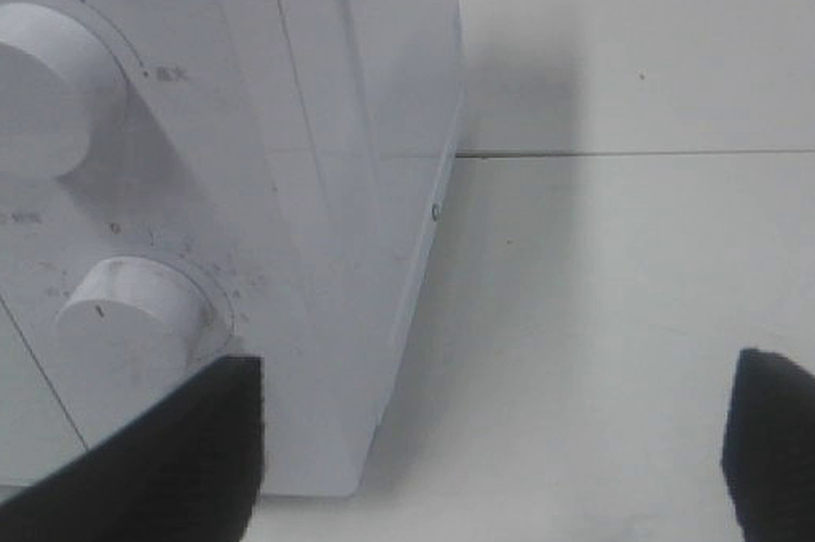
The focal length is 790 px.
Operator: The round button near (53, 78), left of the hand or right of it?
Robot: left
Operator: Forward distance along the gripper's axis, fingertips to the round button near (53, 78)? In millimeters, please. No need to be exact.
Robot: 70
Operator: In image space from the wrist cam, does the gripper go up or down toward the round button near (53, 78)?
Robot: up
